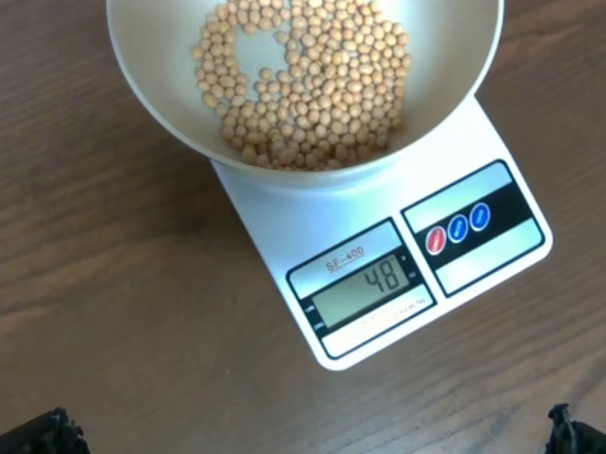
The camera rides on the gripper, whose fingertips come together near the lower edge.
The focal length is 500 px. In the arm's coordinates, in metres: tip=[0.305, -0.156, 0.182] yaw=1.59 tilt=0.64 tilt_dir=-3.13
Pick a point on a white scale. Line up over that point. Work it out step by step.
White scale: pixel (383, 251)
Going straight down, the gripper lands at: (314, 394)
Gap right in the picture: about 0.037 m
Gap up in the picture: about 0.079 m
Picture right, in the arm's axes = (cos(yaw), sin(yaw)) = (cos(1.59), sin(1.59)) = (-0.019, 1.000)
Picture up, in the arm's axes = (-sin(yaw), cos(yaw)) = (-1.000, -0.019)
Move = gap right * picture right + gap up * picture up = 0.037 * (-0.019, 1.000) + 0.079 * (-1.000, -0.019) = (-0.080, 0.035) m
New position = tip + move = (0.305, -0.156) + (-0.080, 0.035) = (0.225, -0.121) m
Distance to move = sqrt((-0.080)^2 + 0.035^2) = 0.087 m
Already lined up (within 0.02 m)? 0.087 >= 0.02, so no
